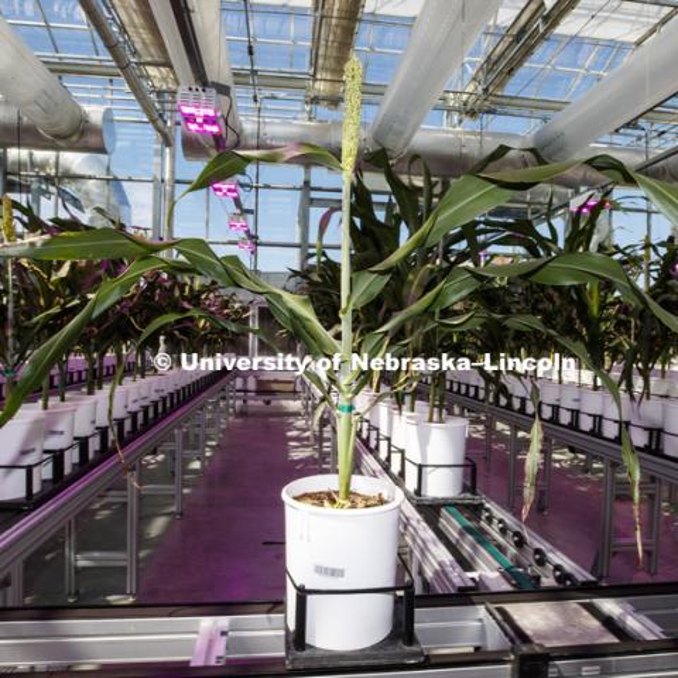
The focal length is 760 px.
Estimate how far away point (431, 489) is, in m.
2.326
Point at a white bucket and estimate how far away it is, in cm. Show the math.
Location: (342, 562)
Edge pixels: (335, 475), (346, 649)
Apparent span = √((346 − 335)² + (649 − 475)²) = 174 px
True span ≈ 32.6 cm
Depth = focal length × true span ÷ apparent span = 760 × 32.6 ÷ 174 = 142.4 cm
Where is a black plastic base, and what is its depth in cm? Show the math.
Location: (358, 657)
Edge pixels: (286, 658), (420, 646)
Apparent span = √((420 − 286)² + (658 − 646)²) = 135 px
True span ≈ 24.8 cm
Depth = focal length × true span ÷ apparent span = 760 × 24.8 ÷ 135 = 139.6 cm
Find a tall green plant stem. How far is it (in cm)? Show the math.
Location: (345, 280)
Edge pixels: (345, 500), (353, 55)
Apparent span = √((353 − 345)² + (500 − 55)²) = 445 px
True span ≈ 85.1 cm
Depth = focal length × true span ÷ apparent span = 760 × 85.1 ÷ 445 = 145.3 cm
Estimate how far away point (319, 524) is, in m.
1.412
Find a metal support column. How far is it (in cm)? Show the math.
Location: (133, 528)
Edge pixels: (132, 596), (139, 461)
Apparent span = √((139 − 132)² + (596 − 461)²) = 135 px
True span ≈ 62.9 cm
Depth = focal length × true span ÷ apparent span = 760 × 62.9 ÷ 135 = 354.1 cm
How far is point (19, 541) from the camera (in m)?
2.041
